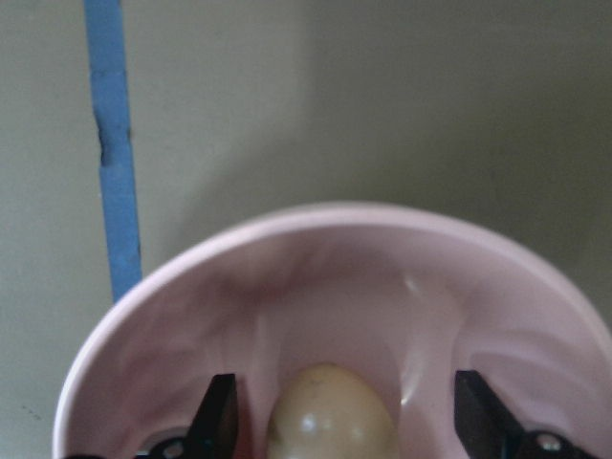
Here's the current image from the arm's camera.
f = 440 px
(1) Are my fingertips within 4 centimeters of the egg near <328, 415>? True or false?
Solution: True.
